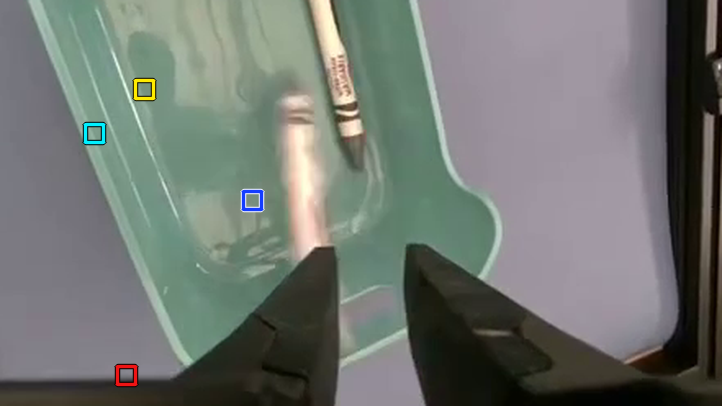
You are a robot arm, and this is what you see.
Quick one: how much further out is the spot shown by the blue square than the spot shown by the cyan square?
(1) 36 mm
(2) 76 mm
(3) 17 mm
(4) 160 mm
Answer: 2
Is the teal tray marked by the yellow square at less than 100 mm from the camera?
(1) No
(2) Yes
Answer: 1
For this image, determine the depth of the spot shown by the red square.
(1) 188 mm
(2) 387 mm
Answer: 1
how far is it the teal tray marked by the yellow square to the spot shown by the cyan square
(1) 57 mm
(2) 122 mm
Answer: 1
